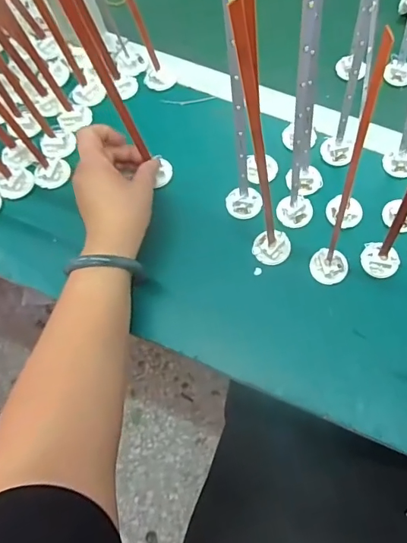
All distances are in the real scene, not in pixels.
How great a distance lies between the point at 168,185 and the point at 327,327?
236 mm

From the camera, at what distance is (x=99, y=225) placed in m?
0.45

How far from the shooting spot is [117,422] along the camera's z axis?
15.99 inches

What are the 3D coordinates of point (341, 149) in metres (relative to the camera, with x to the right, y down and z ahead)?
(0.159, -0.141, 0.498)

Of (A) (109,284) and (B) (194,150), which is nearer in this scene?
(A) (109,284)

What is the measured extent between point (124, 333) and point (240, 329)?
0.11 meters

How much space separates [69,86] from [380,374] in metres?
0.49

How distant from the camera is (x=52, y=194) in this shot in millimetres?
552

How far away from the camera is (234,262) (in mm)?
485

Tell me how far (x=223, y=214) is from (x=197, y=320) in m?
0.12

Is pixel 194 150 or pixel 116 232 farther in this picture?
pixel 194 150

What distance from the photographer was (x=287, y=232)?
19.15 inches

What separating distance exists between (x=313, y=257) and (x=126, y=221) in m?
0.19

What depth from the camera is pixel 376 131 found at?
513 millimetres

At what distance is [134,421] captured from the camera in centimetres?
115.4

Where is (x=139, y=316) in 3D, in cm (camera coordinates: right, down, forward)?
(-5.6, 4.2, 46.6)

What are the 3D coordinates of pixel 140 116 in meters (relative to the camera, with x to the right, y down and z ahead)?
(-0.069, -0.187, 0.567)

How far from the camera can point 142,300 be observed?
0.47 m

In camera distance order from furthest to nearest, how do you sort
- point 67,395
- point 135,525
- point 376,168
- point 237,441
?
point 135,525, point 237,441, point 376,168, point 67,395

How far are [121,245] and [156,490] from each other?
0.80 metres

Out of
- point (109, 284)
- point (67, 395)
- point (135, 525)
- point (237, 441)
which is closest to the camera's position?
point (67, 395)

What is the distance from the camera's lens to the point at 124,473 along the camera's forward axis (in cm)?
111.4

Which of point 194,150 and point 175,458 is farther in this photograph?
point 175,458
